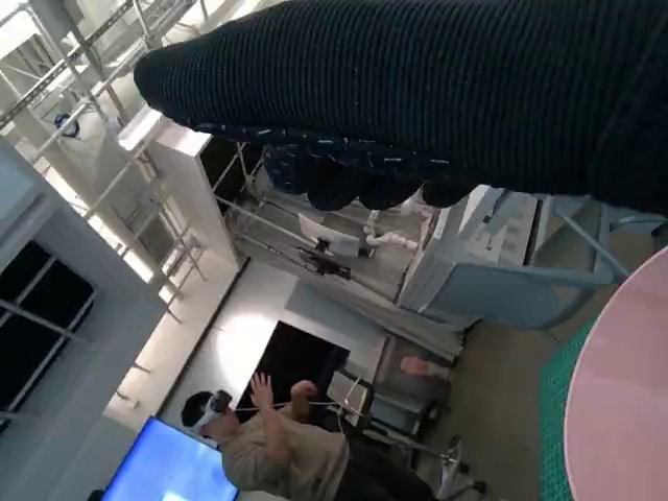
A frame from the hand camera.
Question: distance from camera to the point at [384, 26]?
Answer: Looks like 7.1 cm.

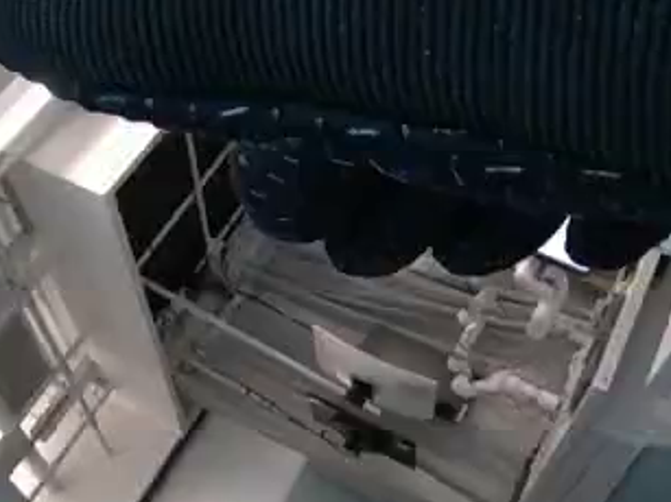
Question: distance from camera to the point at [387, 214]?
Answer: Looks like 13.5 cm.

